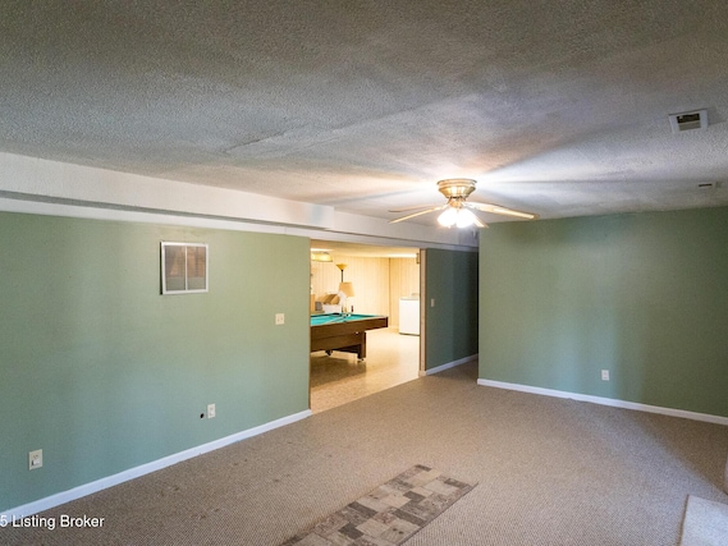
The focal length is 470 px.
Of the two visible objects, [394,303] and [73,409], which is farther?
[394,303]

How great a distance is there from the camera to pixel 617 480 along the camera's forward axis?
3.36 meters

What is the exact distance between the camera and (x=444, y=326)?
281 inches

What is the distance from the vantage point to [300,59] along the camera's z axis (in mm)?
1452

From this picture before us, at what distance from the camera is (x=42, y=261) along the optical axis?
9.82 ft

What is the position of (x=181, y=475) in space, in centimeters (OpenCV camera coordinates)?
(-136, 150, 348)

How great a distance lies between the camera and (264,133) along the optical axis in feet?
7.34

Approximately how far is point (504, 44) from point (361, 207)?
11.1 ft

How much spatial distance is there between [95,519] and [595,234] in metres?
5.29

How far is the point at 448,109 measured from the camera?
6.15 ft

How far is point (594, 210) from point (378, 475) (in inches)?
136

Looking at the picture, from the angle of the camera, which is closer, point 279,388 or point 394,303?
point 279,388

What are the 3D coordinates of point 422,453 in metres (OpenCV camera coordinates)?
(0.49, 1.50, 3.85)

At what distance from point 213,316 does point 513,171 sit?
266 cm

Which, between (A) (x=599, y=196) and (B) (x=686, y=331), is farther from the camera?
(B) (x=686, y=331)

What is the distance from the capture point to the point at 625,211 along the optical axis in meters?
4.95

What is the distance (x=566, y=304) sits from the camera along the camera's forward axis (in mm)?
5494

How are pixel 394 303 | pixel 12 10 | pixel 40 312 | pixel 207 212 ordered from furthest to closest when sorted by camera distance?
pixel 394 303
pixel 207 212
pixel 40 312
pixel 12 10

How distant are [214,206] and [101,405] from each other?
165cm

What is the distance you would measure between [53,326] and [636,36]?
343cm

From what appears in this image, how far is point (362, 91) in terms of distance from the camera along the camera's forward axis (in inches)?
67.1

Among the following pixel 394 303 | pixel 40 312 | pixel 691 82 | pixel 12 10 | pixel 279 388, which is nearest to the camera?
pixel 12 10

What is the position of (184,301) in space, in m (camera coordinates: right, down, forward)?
(-1.45, 0.23, 3.78)
